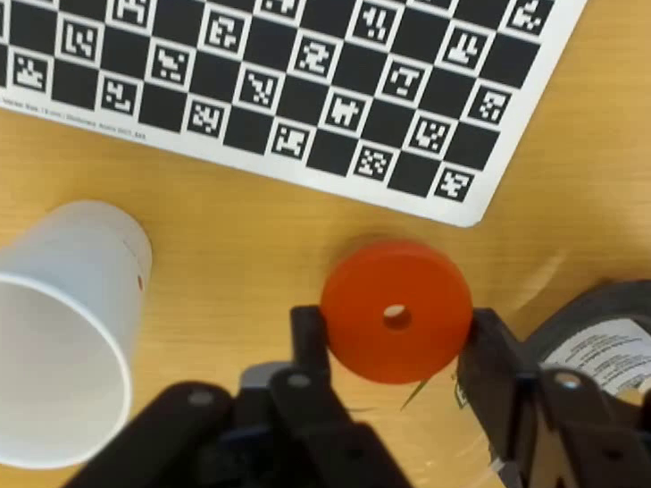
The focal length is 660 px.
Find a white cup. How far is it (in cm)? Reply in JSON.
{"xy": [17, 331], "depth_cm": 30.8}
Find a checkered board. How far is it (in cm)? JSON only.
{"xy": [327, 61], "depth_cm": 28.2}
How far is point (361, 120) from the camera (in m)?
0.295
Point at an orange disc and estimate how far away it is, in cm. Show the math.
Position in the image: (398, 295)
Edge pixels: (382, 243), (413, 381)
Size in pixels = √((413 − 382)² + (381 − 243)²) = 141 px
Real size ≈ 3.6 cm
Depth = focal length × real size / size in pixels = 660 × 3.6 / 141 = 16.9 cm
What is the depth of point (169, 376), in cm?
37.7
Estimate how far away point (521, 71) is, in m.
0.281
